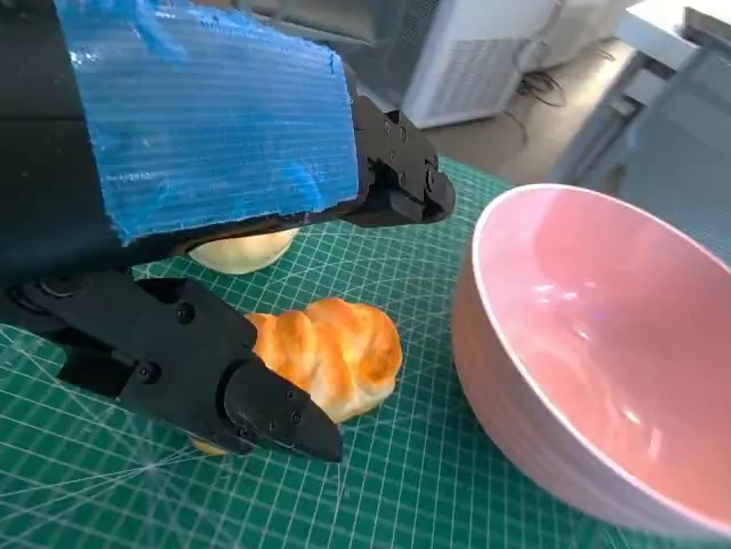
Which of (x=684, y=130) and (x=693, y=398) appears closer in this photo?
(x=693, y=398)

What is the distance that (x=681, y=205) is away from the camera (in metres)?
0.830

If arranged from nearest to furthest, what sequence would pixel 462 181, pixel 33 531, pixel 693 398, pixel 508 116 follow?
1. pixel 33 531
2. pixel 693 398
3. pixel 462 181
4. pixel 508 116

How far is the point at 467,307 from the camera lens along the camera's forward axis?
202 mm

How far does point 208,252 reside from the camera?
255 millimetres

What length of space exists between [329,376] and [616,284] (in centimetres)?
19.7

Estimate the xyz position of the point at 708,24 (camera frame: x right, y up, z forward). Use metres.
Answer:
(0.600, 0.439, 0.774)

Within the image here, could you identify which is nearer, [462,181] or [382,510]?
[382,510]

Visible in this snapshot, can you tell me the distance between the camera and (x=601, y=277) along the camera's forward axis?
0.288 metres

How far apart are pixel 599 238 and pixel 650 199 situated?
2.377ft

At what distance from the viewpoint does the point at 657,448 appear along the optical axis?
246mm

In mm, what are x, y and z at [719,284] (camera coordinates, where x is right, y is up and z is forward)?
(202, -4, 252)

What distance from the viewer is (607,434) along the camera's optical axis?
259mm

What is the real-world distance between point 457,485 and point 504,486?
0.028m

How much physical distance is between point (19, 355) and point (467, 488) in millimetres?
232

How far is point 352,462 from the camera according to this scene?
0.740 feet

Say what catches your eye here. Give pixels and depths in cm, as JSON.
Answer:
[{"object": "bread", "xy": [332, 353], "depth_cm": 21.8}, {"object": "bowl", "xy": [594, 356], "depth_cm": 29.3}]

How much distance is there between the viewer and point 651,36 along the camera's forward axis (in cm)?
83.0
